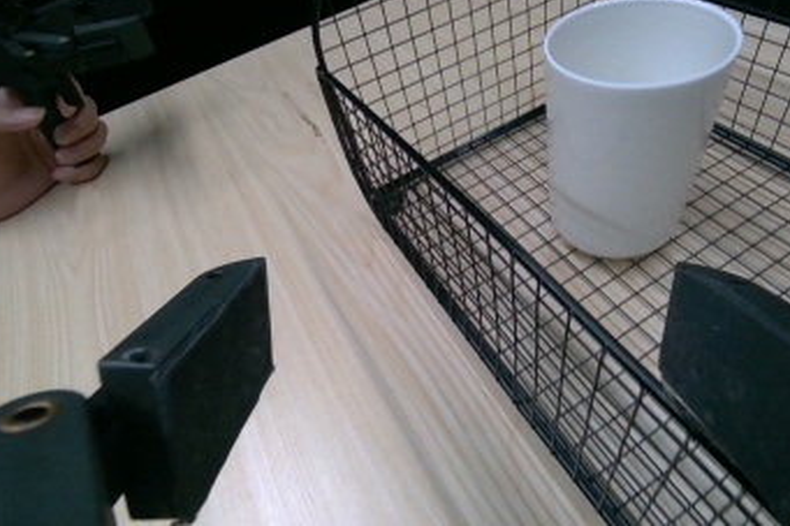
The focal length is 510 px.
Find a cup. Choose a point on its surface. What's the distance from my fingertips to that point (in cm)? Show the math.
Where the fingertips would meet: pixel (456, 277), depth ~ 11.2 cm
Cup: pixel (631, 121), depth ~ 18.8 cm
Forward = object depth - fingertip depth = 18.8 - 11.2 = 7.6 cm
Right of the fingertips ~ 7.2 cm
Down from the fingertips ~ -5.4 cm
Total distance = sqrt(forward**2 + right**2 + down**2) = sqrt(7.6**2 + 7.2**2 + (-5.4)**2) = 11.8 cm
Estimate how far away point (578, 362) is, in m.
0.231
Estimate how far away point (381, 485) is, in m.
0.212
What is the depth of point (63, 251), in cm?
35.7
